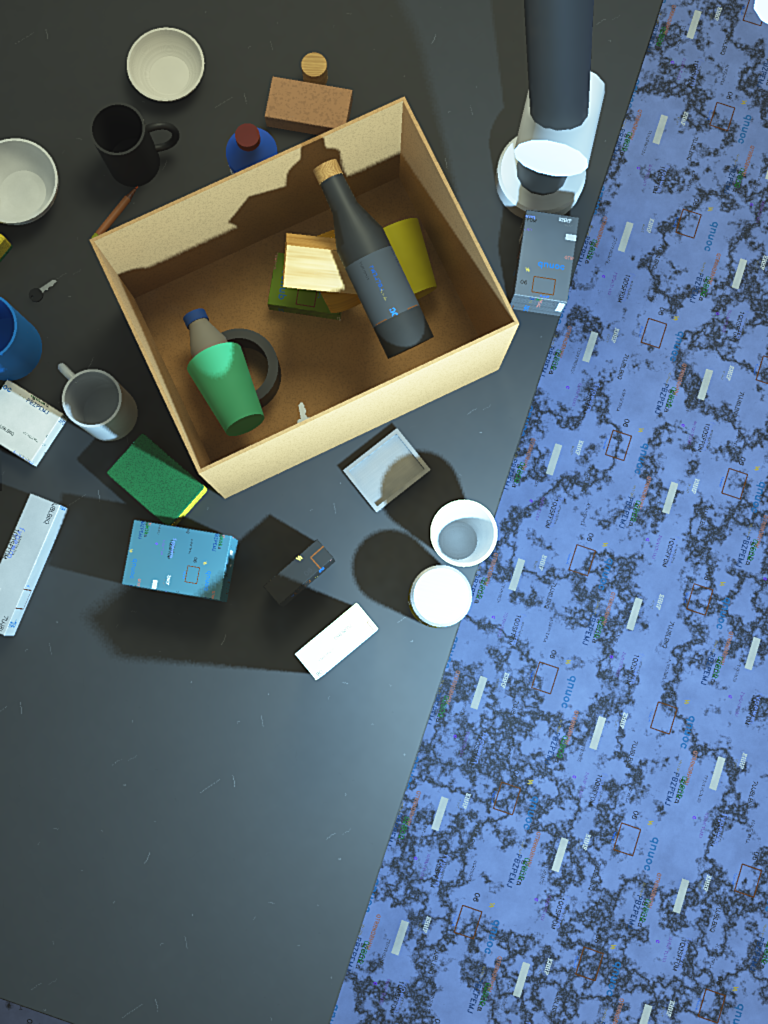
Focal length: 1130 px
How far is the box seen at 336,641 away from the mug seen at 121,136?

0.76 metres.

What's the range from the camera to the mug seen at 121,136?

1.52 metres.

please estimate depth for the spot at pixel 47,1019

2.12 metres.

Taking depth into account, what's the distance between the spot at pixel 197,327 and the sponge seen at 157,481?

0.20 metres.

how far apart the bowl seen at 25,181 and the spot at pixel 47,1019

1.52 metres.

How far is the sponge seen at 157,481 from where the picture was taken?

1.45 metres.

Pick the nearer of the bowl seen at 25,181 and the box seen at 336,641.

The box.

Which is nearest the camera out of the spot at pixel 663,525 and the spot at pixel 197,327?

The spot at pixel 197,327.

